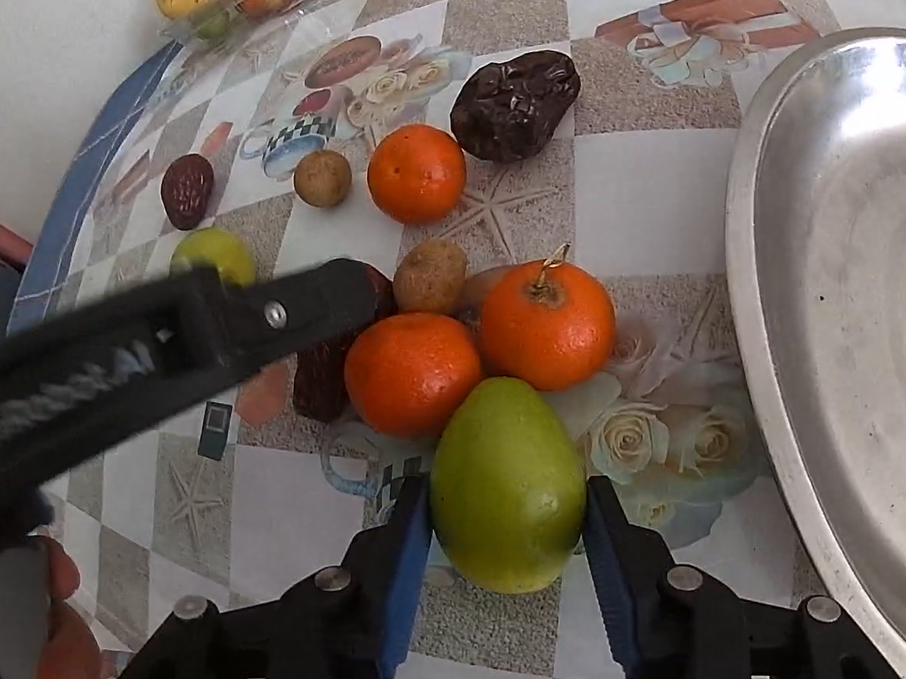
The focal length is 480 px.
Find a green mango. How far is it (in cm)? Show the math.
Location: (505, 476)
Edge pixels: (431, 485), (585, 485)
Apparent size = 585 − 431 = 154 px
True size ≈ 3.7 cm
Distance from the camera = focal length × true size ÷ apparent size = 480 × 3.7 ÷ 154 = 11.5 cm
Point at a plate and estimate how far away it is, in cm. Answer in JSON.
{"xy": [865, 244], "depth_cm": 12.2}
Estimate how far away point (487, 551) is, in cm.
10.6
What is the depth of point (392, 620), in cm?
7.3
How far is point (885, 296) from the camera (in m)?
0.116
